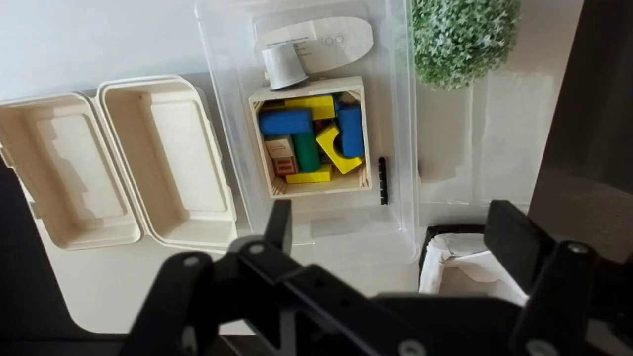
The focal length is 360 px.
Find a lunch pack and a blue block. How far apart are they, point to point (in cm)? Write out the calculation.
Lunch pack: at (185, 158), depth ≈ 50.9 cm
Blue block: at (285, 121), depth ≈ 43.2 cm
Offset across the image ≈ 15.2 cm
Depth offset = 50.9 − 43.2 = 7.7 cm
Total distance = √(offset across the image² + depth offset²) = √(15.2² + 7.7²) = 17.0 cm
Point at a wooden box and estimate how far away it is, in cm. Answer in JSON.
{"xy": [321, 188], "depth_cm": 47.7}
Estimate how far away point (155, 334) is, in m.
0.080
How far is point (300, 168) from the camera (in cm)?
49.0
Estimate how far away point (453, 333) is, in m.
0.083
